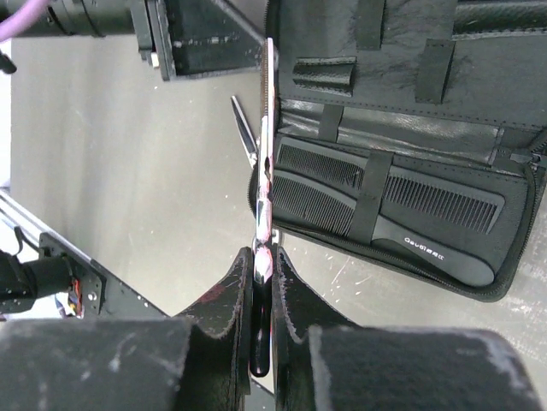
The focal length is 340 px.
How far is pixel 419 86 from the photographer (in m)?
0.239

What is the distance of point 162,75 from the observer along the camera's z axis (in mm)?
227

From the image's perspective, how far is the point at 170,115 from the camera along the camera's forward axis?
1.325 ft

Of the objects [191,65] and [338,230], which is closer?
[191,65]

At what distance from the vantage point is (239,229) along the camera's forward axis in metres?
0.367

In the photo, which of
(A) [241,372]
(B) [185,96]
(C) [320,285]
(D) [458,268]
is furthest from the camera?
(B) [185,96]

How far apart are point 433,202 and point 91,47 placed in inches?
19.40

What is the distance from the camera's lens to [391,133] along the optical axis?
263 mm

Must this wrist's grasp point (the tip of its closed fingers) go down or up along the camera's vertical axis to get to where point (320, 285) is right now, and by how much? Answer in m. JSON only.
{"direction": "down", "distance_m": 0.054}

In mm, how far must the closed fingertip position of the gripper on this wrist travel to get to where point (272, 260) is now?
26

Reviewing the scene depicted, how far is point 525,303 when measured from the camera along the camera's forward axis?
23.6 cm

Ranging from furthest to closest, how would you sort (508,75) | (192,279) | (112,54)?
(112,54)
(192,279)
(508,75)

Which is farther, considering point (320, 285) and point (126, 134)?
point (126, 134)

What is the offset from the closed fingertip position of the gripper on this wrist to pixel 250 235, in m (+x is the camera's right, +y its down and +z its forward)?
(-0.020, 0.009, 0.211)

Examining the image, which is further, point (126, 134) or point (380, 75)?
point (126, 134)

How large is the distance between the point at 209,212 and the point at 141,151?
13.9 centimetres

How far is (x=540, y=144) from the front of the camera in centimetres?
21.1

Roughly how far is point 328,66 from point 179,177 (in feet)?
0.728

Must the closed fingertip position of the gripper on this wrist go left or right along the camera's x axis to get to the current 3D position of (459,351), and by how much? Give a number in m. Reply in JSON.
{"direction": "right", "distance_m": 0.022}

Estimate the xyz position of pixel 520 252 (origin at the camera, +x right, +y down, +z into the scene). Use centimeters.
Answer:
(16.4, 2.9, 22.0)

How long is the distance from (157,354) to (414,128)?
261 mm

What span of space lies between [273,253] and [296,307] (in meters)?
0.053

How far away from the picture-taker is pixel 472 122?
231mm

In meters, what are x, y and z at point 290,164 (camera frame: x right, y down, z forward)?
(0.015, -0.040, 0.308)

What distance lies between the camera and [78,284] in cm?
55.1

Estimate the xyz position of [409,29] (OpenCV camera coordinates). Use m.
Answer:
(0.094, -0.123, 0.228)
